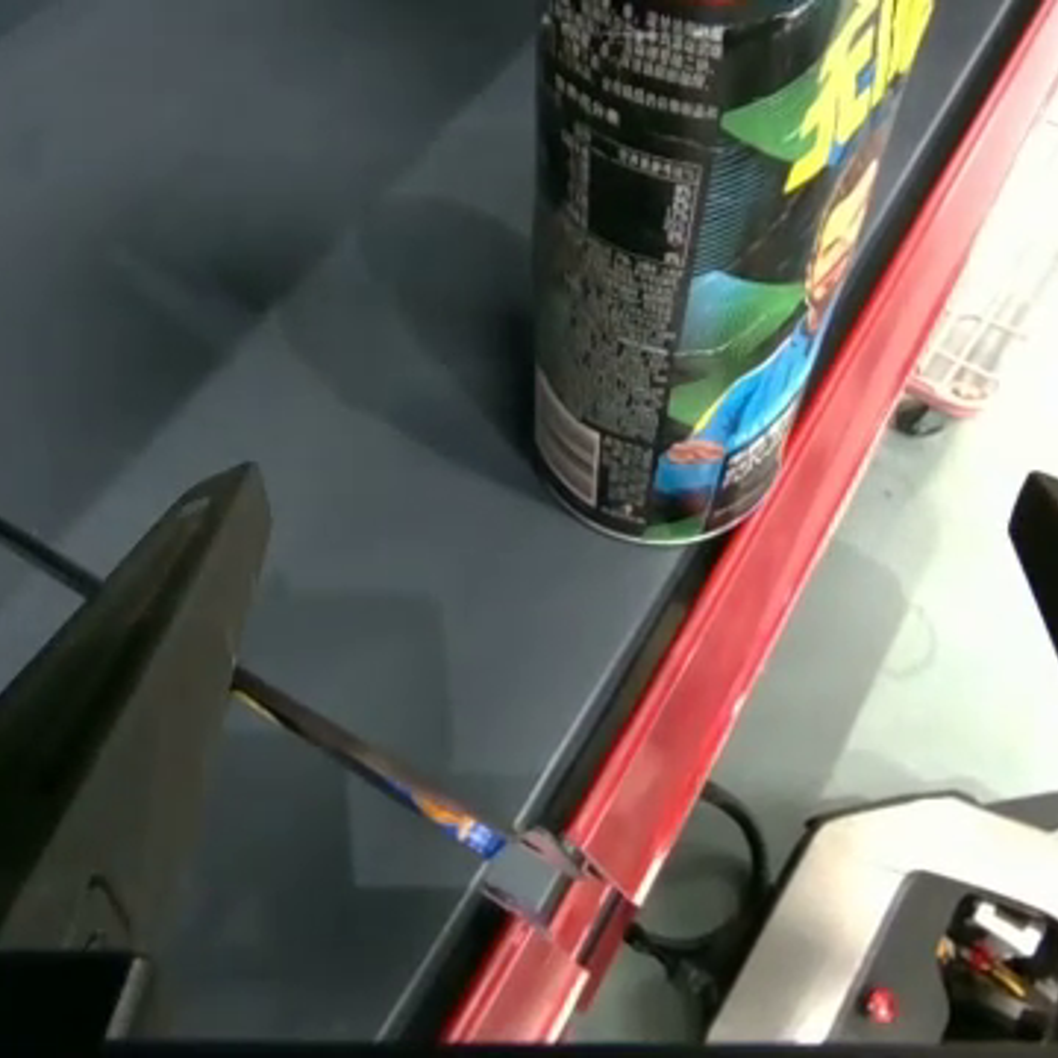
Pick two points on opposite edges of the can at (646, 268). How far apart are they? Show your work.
Real span ≈ 6.2 cm
Endpoints: (535, 267), (846, 272)
Apparent span = √((846 - 535)² + (272 - 267)²) = 311 px
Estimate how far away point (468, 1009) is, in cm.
20.4
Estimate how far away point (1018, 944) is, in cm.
92.2
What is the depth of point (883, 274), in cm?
29.9
